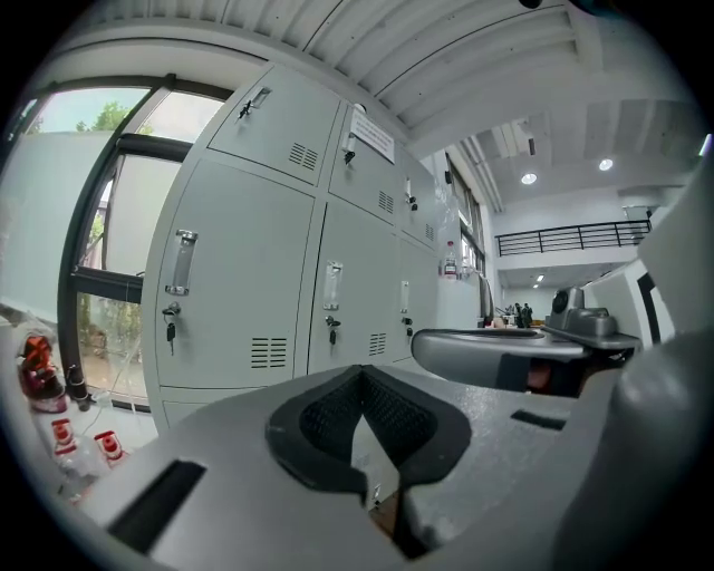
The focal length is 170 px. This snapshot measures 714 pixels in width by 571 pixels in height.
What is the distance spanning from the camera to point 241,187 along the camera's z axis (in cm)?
26.4

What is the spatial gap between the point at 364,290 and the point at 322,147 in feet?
1.343

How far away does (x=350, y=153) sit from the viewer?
40.0 centimetres

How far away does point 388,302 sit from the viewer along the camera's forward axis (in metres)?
0.510

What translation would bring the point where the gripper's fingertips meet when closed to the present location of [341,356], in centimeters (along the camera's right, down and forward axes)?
(-4.7, 12.4, 28.6)

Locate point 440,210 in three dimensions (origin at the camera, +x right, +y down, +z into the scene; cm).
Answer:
(49.5, -44.9, 91.0)

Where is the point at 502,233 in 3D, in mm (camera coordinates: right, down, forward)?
(5359, -1894, 4988)

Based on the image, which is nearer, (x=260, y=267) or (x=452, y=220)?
(x=260, y=267)

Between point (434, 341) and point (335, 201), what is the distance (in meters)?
0.407

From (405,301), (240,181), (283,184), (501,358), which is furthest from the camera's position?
(405,301)

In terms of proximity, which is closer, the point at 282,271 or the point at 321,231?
the point at 282,271

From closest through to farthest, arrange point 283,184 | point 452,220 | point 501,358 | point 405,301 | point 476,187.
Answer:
point 501,358
point 283,184
point 405,301
point 452,220
point 476,187

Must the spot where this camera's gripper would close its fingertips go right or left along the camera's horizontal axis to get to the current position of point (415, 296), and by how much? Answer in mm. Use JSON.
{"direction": "right", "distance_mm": 206}

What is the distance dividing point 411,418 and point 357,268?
39.0cm

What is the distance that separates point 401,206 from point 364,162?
204 millimetres

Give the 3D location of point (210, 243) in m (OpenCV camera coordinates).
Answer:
(-0.257, -0.072, 0.235)

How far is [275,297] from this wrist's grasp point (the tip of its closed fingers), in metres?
0.262

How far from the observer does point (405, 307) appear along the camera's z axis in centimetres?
56.6

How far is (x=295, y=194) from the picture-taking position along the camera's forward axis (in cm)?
33.5

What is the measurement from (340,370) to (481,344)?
8.4 cm

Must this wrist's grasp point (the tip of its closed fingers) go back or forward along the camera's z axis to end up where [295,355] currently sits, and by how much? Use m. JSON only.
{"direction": "forward", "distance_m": 0.216}

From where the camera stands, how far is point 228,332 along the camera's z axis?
25.0 cm

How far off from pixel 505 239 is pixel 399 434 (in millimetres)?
7446

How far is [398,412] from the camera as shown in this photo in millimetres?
70

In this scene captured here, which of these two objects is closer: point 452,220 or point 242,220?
point 242,220

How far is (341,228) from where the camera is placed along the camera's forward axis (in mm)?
410

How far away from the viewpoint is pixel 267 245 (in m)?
0.300
